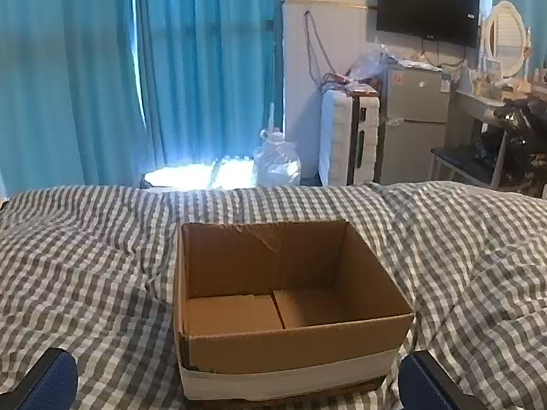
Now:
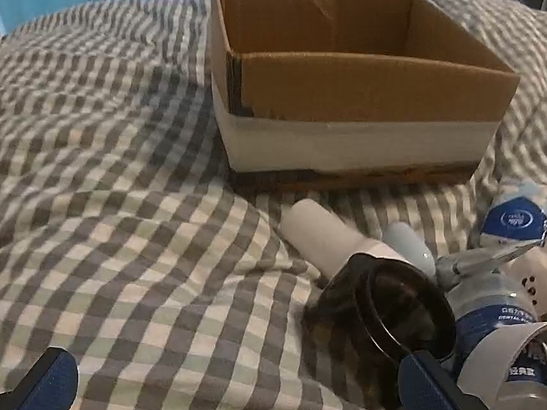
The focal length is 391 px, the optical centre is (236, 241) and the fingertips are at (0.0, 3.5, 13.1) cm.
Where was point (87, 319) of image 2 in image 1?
out of view
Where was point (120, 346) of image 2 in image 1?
out of view
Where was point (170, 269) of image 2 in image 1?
out of view
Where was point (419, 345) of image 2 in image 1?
out of view
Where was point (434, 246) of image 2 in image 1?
out of view
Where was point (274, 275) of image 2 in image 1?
out of view
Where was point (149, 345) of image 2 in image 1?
out of view
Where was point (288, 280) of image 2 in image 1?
out of view
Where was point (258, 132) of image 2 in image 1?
[203, 379]
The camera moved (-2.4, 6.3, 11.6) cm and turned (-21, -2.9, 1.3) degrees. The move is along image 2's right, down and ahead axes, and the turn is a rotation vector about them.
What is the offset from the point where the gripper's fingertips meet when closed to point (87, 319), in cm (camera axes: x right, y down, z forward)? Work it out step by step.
In image 1: out of view, so can't triangulate
Depth by eye ≈ 15.0 cm
Right of the camera ≈ -6.1 cm
Down from the camera ≈ 3.2 cm
From the fingertips = (right, down, depth) − fingertips = (-6.1, 3.2, 15.0) − (0.0, 3.5, 13.1) = (-6.1, -0.3, 1.9) cm
Between the fingers? no
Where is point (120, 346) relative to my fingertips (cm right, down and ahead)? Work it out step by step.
In image 1: out of view, so can't triangulate
Depth by eye ≈ 14.2 cm
Right of the camera ≈ -4.5 cm
Down from the camera ≈ 4.0 cm
From the fingertips = (right, down, depth) − fingertips = (-4.5, 4.0, 14.2) − (0.0, 3.5, 13.1) = (-4.5, 0.5, 1.1) cm
Between the fingers? maybe
